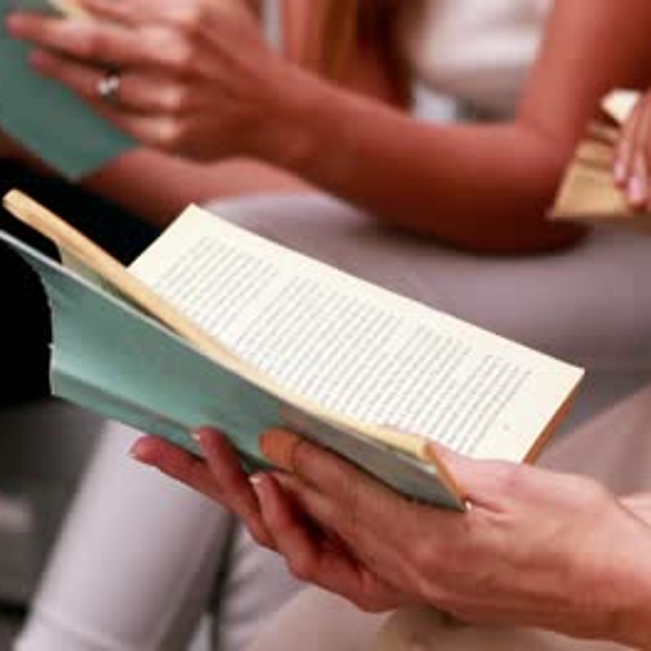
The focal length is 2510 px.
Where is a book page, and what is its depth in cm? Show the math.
Pixel: (358, 343)
Endpoints: (146, 255), (546, 422)
Span in pixels = √((546 - 146)² + (422 - 255)²) = 433 px
True span ≈ 15.2 cm
Distance = focal length · true span / span in pixels = 2510 · 15.2 / 433 = 88.1 cm
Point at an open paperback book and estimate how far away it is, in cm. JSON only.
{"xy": [287, 356], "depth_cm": 87.5}
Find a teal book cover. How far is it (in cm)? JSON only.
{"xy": [181, 383], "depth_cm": 79.8}
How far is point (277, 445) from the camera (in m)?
0.81
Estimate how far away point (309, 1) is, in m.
1.30
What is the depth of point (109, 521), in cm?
110.3
